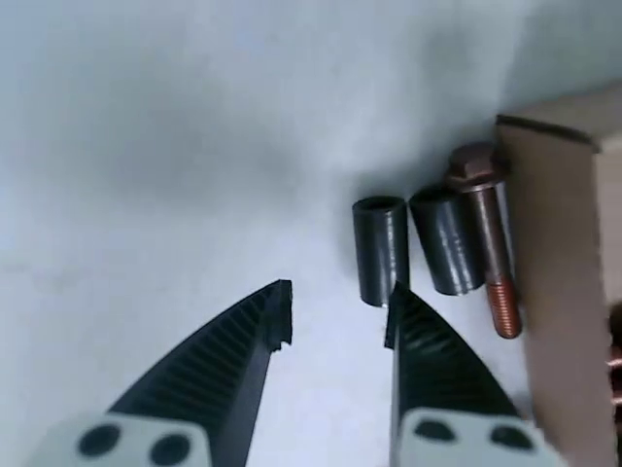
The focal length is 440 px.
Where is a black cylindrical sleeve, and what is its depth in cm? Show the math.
Position in the image: (446, 238)
Opposite edges: (433, 185), (466, 292)
Span in the image = sqrt((466 - 433)**2 + (292 - 185)**2) = 112 px
True span ~ 3.8 cm
Depth = focal length * true span / span in the image = 440 * 3.8 / 112 = 14.9 cm
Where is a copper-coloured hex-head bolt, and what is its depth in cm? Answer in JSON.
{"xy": [483, 234], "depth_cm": 14.4}
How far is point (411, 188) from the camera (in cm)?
15.0
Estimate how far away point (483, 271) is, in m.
0.150
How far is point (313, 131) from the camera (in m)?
0.140
